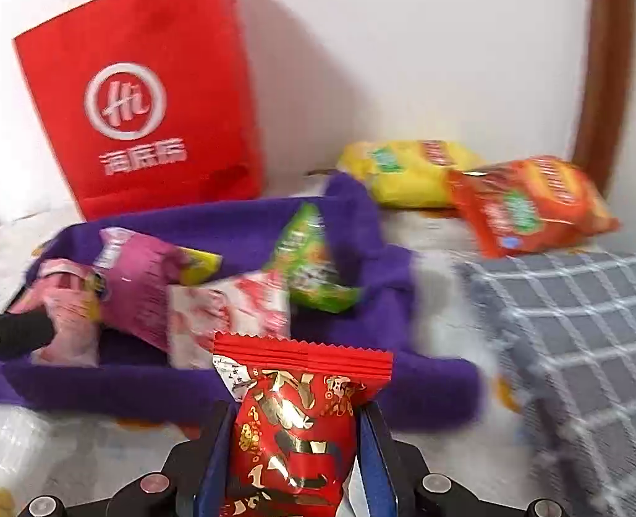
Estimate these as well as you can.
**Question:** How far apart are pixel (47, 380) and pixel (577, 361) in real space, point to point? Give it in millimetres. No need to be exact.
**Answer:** About 343mm

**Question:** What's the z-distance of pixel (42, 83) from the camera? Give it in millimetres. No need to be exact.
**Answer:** About 289mm

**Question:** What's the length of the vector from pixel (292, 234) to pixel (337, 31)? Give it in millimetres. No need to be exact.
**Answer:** About 291mm

